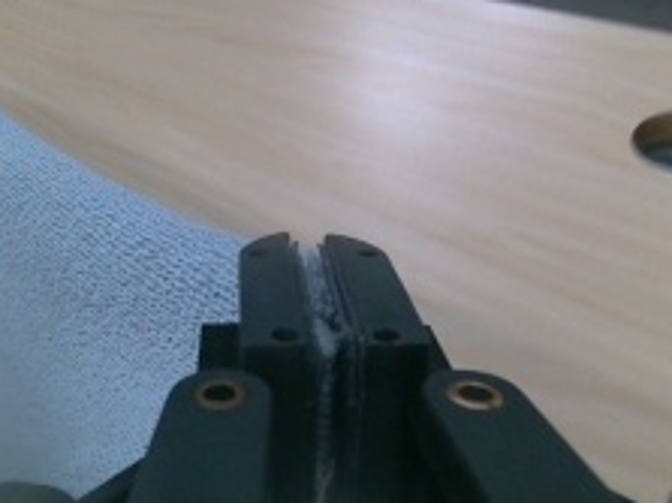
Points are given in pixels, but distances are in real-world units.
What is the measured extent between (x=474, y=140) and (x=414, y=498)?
28.2cm

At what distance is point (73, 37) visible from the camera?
1.573 feet

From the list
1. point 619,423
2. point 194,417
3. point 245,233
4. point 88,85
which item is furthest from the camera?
point 88,85

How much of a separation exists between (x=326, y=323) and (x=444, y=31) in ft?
1.182

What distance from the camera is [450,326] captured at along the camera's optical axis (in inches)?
10.51

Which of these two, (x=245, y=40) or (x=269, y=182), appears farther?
(x=245, y=40)

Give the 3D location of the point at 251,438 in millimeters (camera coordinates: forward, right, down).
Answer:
(61, -8, 18)

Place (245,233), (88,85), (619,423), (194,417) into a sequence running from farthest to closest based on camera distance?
1. (88,85)
2. (245,233)
3. (619,423)
4. (194,417)

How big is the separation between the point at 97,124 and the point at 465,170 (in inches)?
8.88

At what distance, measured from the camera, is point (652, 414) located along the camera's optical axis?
0.235 meters

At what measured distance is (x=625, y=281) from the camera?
273mm

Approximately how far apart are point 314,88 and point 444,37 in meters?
0.087

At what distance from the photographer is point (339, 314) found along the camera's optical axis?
0.296 feet

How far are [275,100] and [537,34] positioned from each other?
15.8 centimetres

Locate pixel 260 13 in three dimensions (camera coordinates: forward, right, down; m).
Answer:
(0.462, -0.054, -0.169)

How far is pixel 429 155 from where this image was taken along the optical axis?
0.338 metres

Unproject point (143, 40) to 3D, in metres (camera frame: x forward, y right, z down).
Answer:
(0.461, -0.141, -0.154)

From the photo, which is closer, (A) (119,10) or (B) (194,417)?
(B) (194,417)

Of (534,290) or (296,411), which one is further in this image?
(534,290)

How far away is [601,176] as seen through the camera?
314mm

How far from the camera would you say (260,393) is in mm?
68

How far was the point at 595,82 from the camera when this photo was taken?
0.360m
